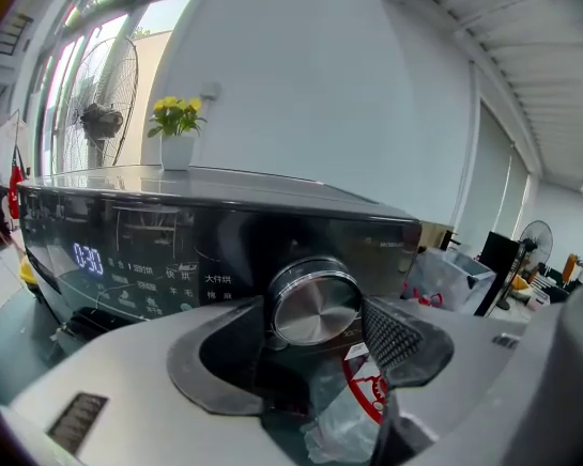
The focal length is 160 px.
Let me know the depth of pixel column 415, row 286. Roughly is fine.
106cm

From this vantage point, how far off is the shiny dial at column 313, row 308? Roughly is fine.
10cm

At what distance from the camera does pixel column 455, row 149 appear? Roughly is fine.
80cm

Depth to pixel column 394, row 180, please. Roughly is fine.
86cm

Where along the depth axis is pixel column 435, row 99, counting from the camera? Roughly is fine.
65cm

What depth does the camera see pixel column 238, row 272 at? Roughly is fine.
11cm

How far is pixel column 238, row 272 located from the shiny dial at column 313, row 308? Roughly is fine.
6cm

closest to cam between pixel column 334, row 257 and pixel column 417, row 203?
Pixel column 334, row 257

